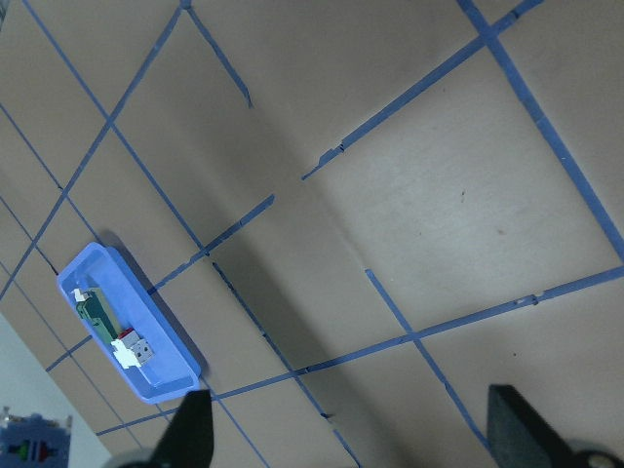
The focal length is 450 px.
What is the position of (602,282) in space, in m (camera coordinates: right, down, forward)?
(0.266, 0.045, 0.417)

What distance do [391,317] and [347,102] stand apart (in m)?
0.26

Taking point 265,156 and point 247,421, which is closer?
point 265,156

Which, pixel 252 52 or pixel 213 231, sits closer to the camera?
pixel 252 52

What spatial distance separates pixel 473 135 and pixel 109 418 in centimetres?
120.6

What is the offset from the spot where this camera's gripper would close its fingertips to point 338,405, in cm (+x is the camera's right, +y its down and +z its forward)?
(2.6, 20.3, 53.0)

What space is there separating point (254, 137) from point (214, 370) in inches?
18.70

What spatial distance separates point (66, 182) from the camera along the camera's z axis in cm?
80.9

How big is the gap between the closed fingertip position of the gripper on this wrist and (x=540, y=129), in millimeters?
328

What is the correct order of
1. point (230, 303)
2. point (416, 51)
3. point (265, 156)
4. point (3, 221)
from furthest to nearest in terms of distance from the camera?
1. point (3, 221)
2. point (230, 303)
3. point (265, 156)
4. point (416, 51)

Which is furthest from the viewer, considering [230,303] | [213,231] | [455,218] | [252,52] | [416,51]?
[230,303]

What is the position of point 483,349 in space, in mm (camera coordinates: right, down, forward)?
(192, 131, 514)

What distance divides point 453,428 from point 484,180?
1.126 feet

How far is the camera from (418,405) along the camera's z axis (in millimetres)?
603

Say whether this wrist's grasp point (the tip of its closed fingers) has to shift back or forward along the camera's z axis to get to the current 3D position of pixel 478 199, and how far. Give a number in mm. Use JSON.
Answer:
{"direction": "forward", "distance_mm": 283}

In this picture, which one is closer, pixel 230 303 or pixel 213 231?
pixel 213 231

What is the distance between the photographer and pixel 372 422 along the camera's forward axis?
66.6 centimetres

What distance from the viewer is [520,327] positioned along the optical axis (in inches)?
18.85

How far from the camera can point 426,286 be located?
1.695 ft

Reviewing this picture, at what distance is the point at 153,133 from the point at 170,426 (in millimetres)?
582

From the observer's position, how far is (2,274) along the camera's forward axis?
115.4cm

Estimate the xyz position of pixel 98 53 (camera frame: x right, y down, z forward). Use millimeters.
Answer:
(-296, -250, 624)

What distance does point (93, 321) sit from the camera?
910 millimetres

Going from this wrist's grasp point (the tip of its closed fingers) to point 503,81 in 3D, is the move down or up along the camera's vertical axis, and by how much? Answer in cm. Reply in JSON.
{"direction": "up", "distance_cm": 18.8}

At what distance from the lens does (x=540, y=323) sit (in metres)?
0.47

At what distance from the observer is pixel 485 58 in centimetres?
38.7

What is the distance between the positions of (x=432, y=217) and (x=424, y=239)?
0.03 meters
